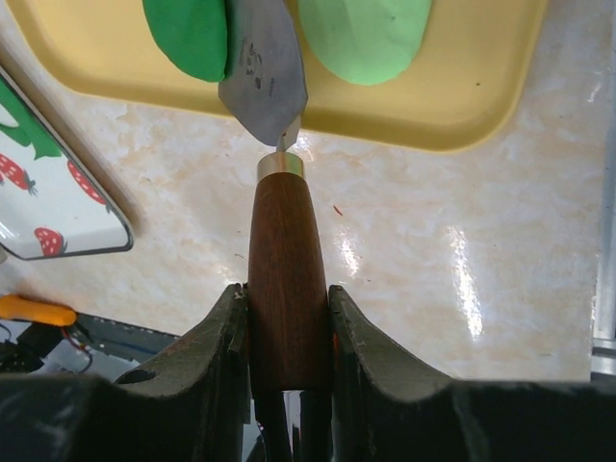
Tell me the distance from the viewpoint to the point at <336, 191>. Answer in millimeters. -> Its depth is about 265 millimeters.
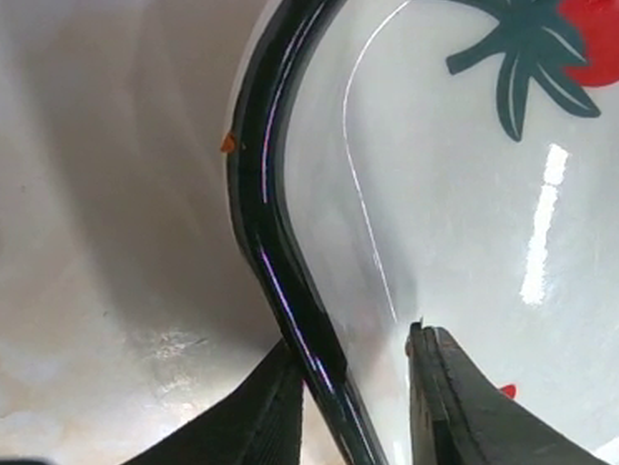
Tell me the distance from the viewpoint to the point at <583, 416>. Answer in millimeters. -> Its depth is about 228 millimeters.
